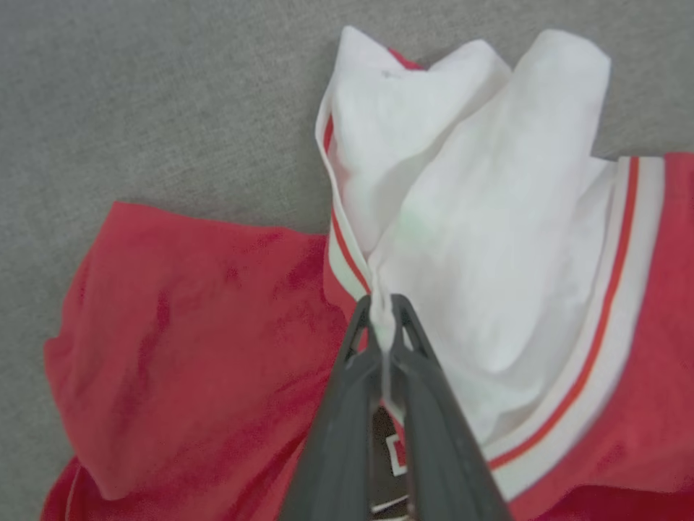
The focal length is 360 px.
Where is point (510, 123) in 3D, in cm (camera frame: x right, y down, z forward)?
(5.7, -4.8, 11.6)

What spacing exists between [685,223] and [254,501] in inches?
8.21

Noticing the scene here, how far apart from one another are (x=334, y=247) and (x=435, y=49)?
0.355 feet

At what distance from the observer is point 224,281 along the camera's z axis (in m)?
0.145

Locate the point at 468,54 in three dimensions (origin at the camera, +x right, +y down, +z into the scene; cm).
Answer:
(4.9, -8.3, 13.4)

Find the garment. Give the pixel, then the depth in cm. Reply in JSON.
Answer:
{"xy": [200, 326], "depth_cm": 14.3}

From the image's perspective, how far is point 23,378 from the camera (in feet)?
0.540

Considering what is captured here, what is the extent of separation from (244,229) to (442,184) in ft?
0.262

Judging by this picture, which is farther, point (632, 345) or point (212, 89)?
point (212, 89)

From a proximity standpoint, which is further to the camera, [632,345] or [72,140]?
[72,140]

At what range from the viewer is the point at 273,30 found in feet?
0.528

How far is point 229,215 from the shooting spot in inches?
6.36

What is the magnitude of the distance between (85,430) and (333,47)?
18.3 centimetres

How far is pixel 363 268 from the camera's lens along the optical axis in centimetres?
11.9

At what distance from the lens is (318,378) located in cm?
14.7

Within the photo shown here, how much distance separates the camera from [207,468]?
0.147 m

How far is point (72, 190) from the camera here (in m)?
0.163
